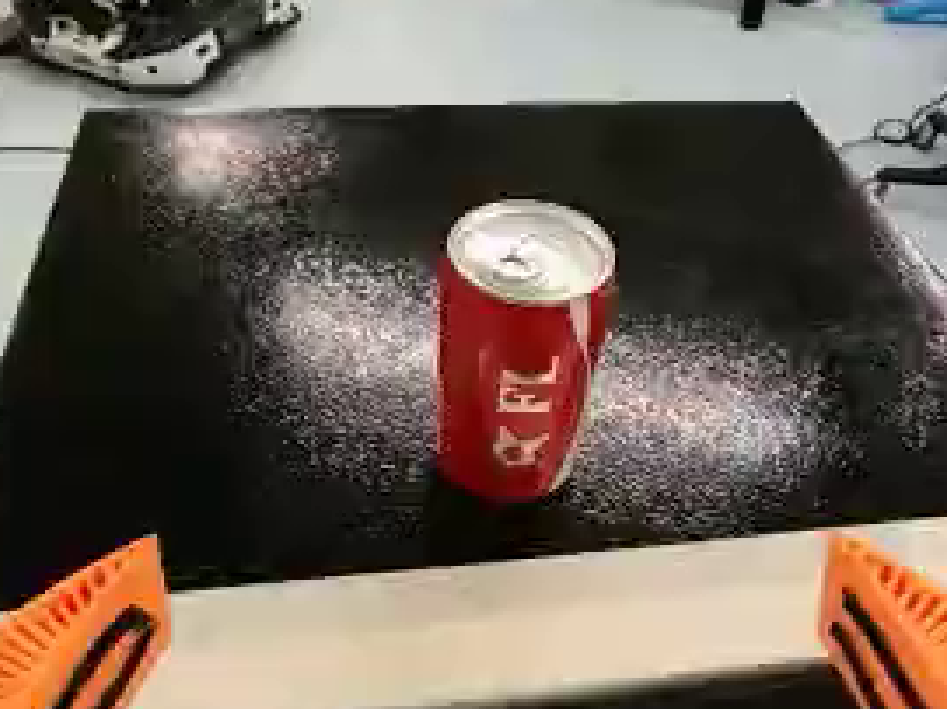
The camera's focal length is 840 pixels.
Suppose two grippers wait at opposite side edges of the image. Which one, left or right, has the longer reach to the fridge at pixel x=732, y=253?
A: right B: left
-> B: left
To protect a centred gripper from the fridge at pixel x=732, y=253, on which side should a bumper pad go, left or right?
A: right B: left
-> A: right
